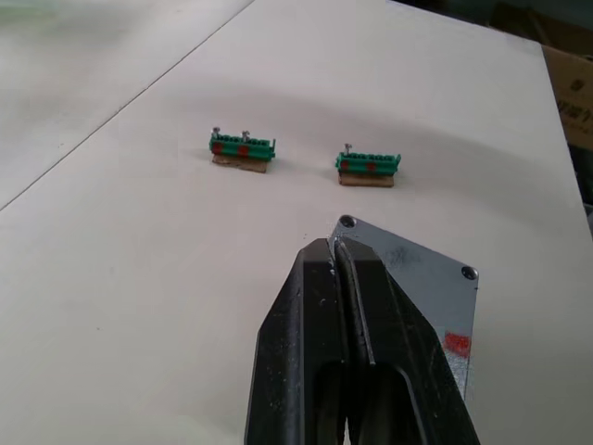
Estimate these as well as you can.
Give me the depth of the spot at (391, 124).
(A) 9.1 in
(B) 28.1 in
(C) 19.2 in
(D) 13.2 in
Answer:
(D) 13.2 in
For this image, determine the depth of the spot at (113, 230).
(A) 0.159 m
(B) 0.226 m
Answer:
(B) 0.226 m
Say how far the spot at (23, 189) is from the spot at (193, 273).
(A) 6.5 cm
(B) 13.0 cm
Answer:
(B) 13.0 cm
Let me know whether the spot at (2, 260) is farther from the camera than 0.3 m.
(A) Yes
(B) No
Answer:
(B) No
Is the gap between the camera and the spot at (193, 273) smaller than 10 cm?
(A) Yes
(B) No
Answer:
(B) No
